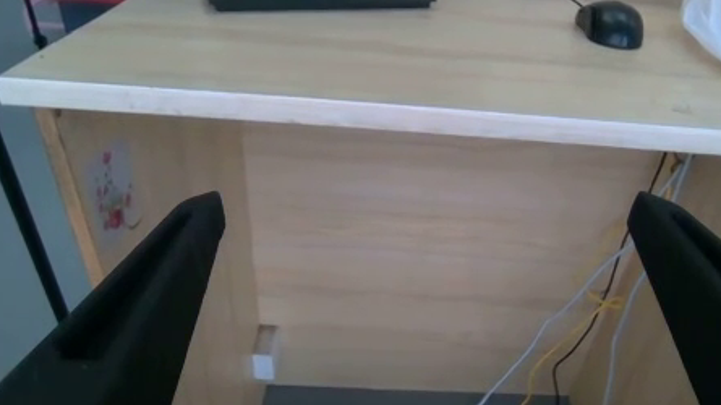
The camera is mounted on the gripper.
Prompt: how much further is the surface at (289,394) than the surface at (370,91) from the cam
A rough figure will do.
Response: The difference in camera distance, the surface at (289,394) minus the surface at (370,91), is 875 mm.

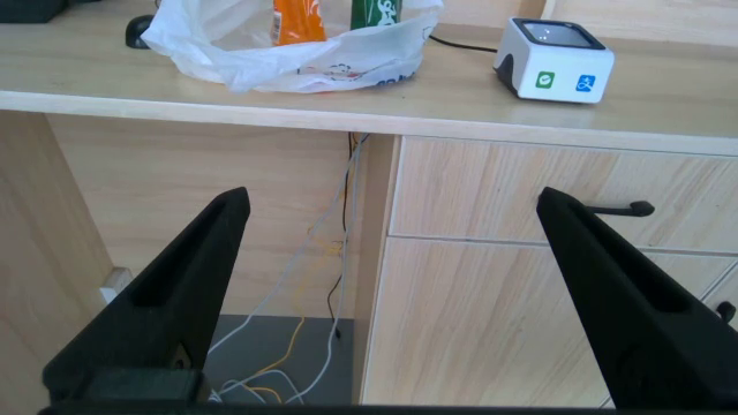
Prompt: how much further is the surface at (276,363) than the surface at (181,82) from the cam
A rough figure will do.
Response: The difference in camera distance, the surface at (276,363) minus the surface at (181,82), is 772 mm.

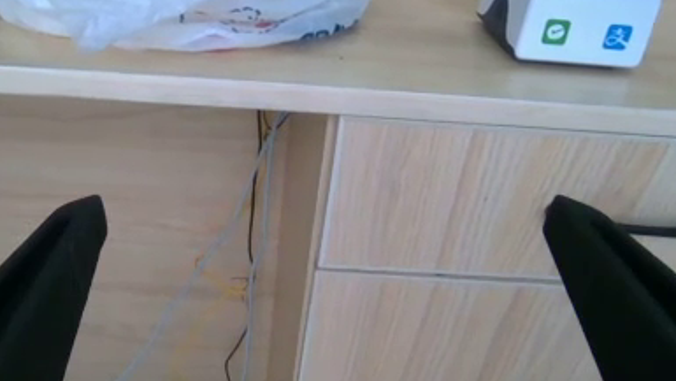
Prompt: how much further is the surface at (532,39) than the surface at (116,74) from the cam
A rough figure will do.
Response: The difference in camera distance, the surface at (532,39) minus the surface at (116,74), is 93 mm.

